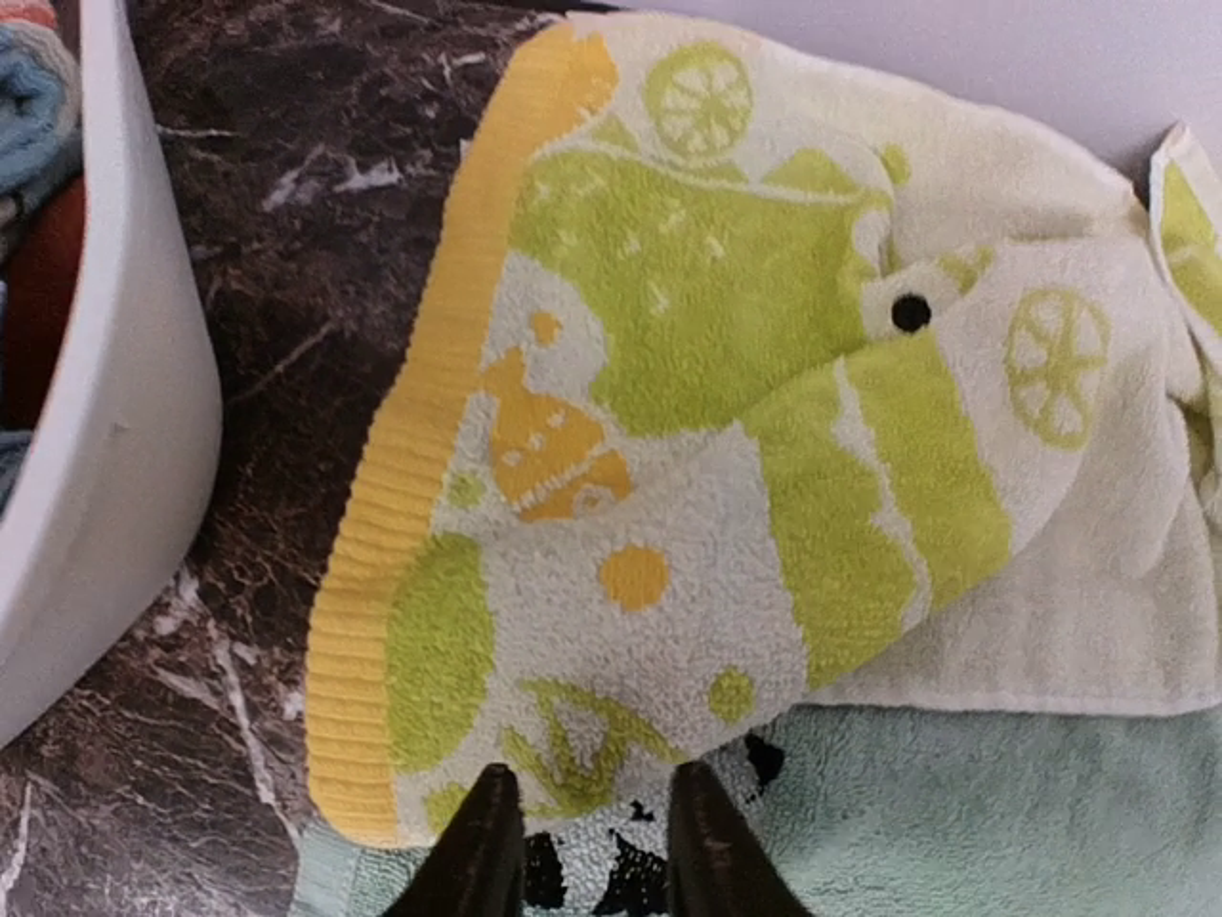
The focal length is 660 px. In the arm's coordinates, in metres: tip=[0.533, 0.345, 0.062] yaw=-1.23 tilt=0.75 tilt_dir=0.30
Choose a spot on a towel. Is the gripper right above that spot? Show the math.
Towel: at (833, 405)
Going straight down, the gripper lands at: (593, 780)
Gap right in the image ≈ 0.049 m
Gap up in the image ≈ 0.070 m
Image right, in the arm's axes = (cos(yaw), sin(yaw)) = (cos(-1.23), sin(-1.23)) = (0.334, -0.942)
Image up, in the arm's axes = (-sin(yaw), cos(yaw)) = (0.942, 0.334)
Move = gap right × image right + gap up × image up = 0.049 × (0.334, -0.942) + 0.070 × (0.942, 0.334) = (0.082, -0.023) m
Goal = tip + move = (0.533, 0.345) + (0.082, -0.023) = (0.615, 0.322) m
Length of the move = √(0.082² + (-0.023)²) = 0.085 m
Lined up (within 0.02 m)? 0.085 ≥ 0.02, so no
